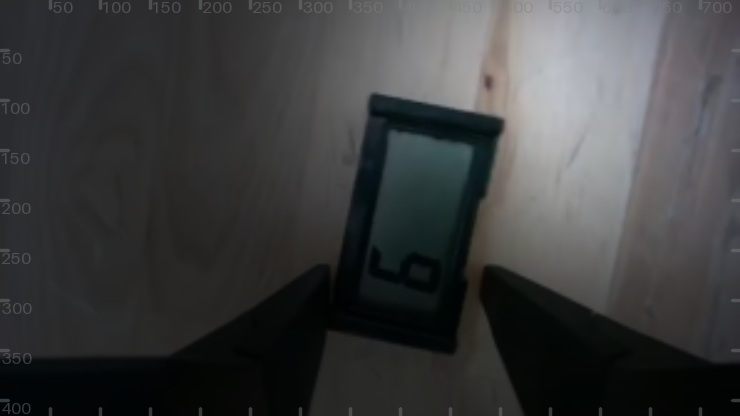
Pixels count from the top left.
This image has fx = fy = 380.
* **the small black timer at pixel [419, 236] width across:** 0.029 metres.
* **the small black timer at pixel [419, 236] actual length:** 0.055 metres.
